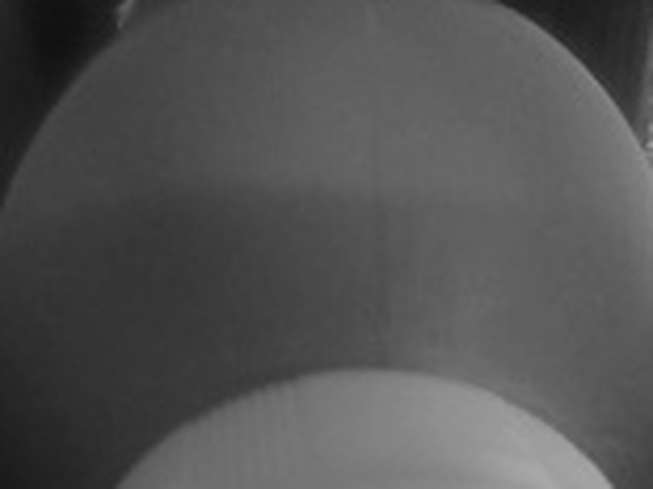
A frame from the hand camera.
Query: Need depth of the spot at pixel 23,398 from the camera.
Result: 7.0 centimetres
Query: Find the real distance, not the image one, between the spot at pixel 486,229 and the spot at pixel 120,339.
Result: 2.8 centimetres
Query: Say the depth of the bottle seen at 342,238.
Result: 6.7 centimetres
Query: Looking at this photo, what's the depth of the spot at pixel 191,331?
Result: 6.5 centimetres
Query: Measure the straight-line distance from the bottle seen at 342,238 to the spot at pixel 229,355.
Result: 1.2 centimetres
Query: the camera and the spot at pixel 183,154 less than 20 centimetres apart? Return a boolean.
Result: true
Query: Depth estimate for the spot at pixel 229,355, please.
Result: 6.5 centimetres
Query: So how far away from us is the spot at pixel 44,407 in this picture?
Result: 6.9 centimetres
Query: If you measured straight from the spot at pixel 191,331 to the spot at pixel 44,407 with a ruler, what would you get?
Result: 1.4 centimetres
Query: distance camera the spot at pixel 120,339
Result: 6.7 centimetres
